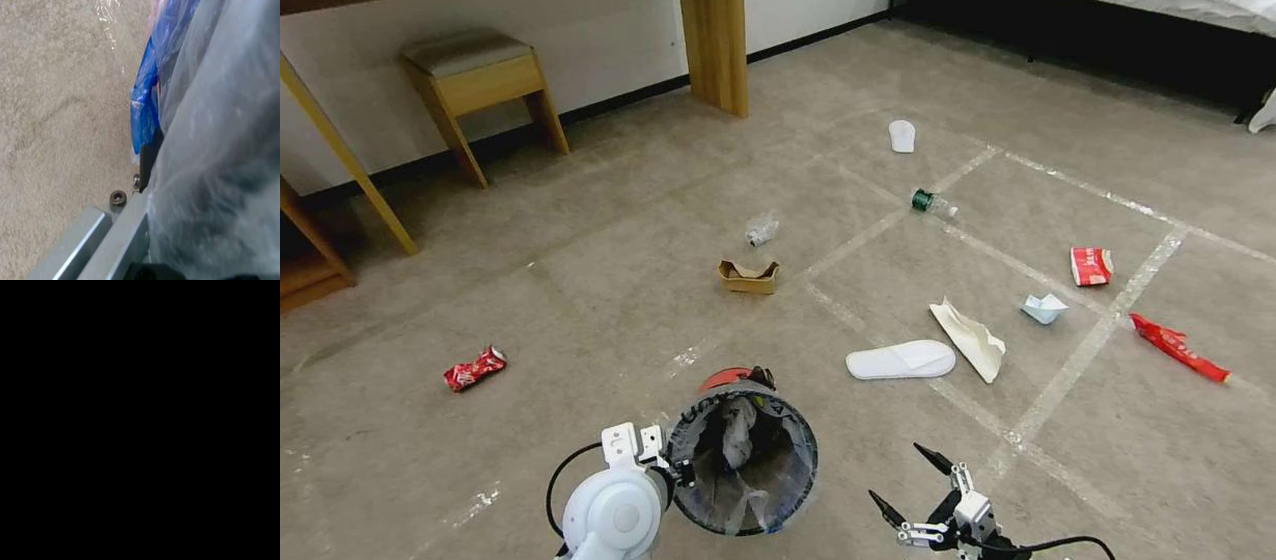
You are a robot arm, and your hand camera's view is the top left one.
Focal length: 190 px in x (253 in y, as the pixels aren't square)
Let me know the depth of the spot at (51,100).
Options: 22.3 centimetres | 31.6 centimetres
31.6 centimetres
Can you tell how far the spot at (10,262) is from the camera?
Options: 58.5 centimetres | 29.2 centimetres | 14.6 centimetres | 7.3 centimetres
29.2 centimetres
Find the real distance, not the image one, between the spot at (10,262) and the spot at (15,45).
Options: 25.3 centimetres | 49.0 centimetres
25.3 centimetres
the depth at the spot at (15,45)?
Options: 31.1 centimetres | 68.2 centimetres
31.1 centimetres
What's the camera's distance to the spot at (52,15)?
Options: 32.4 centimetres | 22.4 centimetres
32.4 centimetres
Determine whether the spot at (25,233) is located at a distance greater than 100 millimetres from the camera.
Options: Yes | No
Yes
